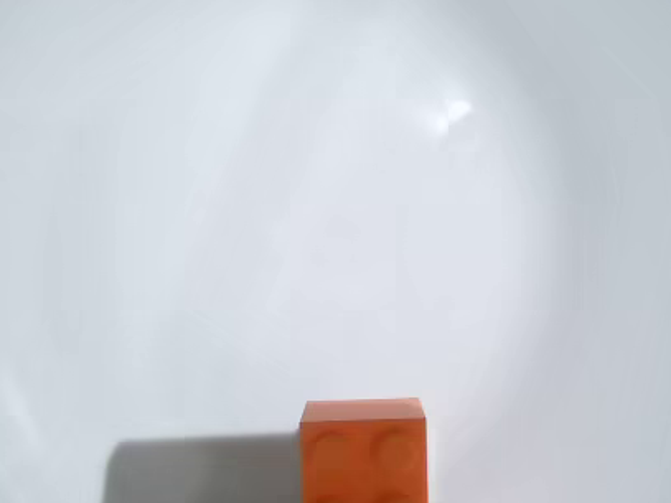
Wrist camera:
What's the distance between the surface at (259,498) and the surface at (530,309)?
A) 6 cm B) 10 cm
A)

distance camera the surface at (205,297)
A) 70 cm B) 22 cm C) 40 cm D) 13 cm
D)

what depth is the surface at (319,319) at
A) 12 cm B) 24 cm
A)

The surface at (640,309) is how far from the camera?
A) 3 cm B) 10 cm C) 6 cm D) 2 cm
B)

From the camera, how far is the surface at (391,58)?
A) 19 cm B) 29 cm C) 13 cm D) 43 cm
C)

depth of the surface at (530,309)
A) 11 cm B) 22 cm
A)

